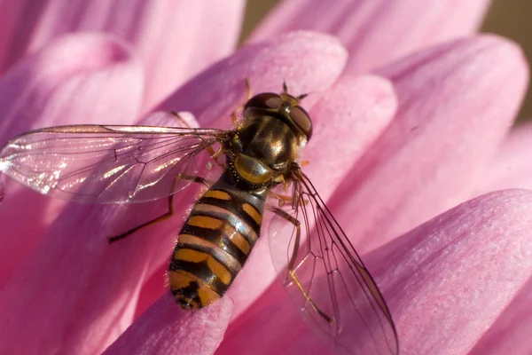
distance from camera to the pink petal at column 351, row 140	4.6 centimetres
